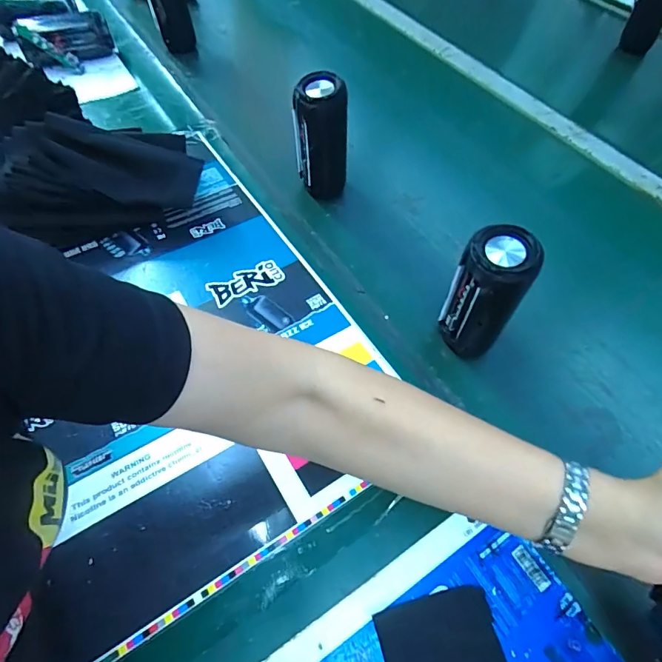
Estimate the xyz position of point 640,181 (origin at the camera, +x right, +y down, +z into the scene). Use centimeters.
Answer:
(45.5, -21.9, 62.4)

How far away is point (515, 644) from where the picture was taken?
1.032ft

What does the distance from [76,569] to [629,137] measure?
4.147 feet

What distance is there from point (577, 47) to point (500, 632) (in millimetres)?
1326

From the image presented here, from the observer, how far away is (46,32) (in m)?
0.637

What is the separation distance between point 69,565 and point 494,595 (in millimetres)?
329

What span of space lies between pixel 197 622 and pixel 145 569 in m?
0.057

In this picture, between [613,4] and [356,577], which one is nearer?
[356,577]

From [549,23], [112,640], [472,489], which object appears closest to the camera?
[472,489]

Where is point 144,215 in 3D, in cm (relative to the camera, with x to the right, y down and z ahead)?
(-22.2, -13.8, 50.4)

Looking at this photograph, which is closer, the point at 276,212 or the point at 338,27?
the point at 276,212

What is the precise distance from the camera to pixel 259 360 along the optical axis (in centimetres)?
26.5

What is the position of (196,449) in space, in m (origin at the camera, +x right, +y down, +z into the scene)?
(-0.121, 0.106, 0.382)

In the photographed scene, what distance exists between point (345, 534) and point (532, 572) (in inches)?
6.04

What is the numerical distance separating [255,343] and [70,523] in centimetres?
23.0

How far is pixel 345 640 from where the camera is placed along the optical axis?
314mm

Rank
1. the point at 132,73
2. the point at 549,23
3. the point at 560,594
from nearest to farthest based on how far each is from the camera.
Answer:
the point at 560,594 → the point at 132,73 → the point at 549,23

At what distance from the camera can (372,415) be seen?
0.267m

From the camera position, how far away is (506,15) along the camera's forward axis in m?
1.178

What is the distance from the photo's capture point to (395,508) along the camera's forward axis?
1.194 ft

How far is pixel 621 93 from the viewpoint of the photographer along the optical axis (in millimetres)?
911

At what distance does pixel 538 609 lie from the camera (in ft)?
1.072

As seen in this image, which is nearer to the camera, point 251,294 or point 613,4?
point 251,294
